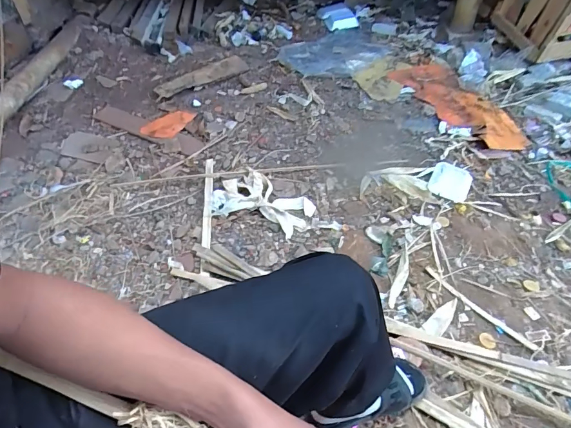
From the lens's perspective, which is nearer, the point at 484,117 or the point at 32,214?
the point at 32,214

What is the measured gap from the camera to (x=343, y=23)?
6.270 feet

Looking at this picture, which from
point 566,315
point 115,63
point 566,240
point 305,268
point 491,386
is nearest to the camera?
point 305,268

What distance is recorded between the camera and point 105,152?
4.414 ft

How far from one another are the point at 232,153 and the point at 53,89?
90.1cm

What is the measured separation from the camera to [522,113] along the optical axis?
4.888 ft

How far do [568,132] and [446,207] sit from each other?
0.649m

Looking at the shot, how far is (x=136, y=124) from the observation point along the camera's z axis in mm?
1451

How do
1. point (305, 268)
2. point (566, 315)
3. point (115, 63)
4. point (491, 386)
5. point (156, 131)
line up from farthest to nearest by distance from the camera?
point (115, 63), point (156, 131), point (566, 315), point (491, 386), point (305, 268)

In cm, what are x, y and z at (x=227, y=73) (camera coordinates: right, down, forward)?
(-25.1, -60.9, 166.7)

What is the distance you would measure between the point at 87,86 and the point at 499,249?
1683 millimetres

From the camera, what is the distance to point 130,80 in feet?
5.432

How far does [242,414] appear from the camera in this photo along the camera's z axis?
0.328m

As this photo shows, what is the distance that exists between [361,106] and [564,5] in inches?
33.47

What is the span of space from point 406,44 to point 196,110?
107.4 centimetres

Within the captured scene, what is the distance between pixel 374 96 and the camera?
1.576 metres

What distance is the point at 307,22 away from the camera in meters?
2.034

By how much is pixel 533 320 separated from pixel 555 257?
23.8 cm

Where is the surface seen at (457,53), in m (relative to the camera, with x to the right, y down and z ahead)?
(0.767, -0.715, 1.713)

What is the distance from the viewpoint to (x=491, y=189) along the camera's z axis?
4.057 feet

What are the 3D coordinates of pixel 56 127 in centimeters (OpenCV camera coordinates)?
(-84.7, -32.0, 141.8)

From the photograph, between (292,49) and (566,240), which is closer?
(566,240)

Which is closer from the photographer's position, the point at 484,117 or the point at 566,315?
the point at 566,315
